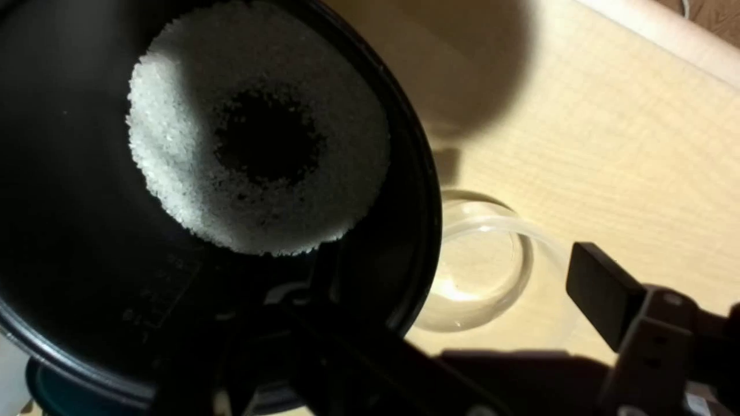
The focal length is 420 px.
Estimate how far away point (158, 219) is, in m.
0.331
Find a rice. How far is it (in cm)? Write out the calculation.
Location: (261, 143)
Edge pixels: (157, 36), (349, 229)
Size in the image = √((349 - 157)² + (229 - 36)²) = 272 px
Real size ≈ 19.7 cm
Depth = focal length × real size / size in the image = 420 × 19.7 / 272 = 30.4 cm
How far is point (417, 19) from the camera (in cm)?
29.5
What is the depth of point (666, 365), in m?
0.084
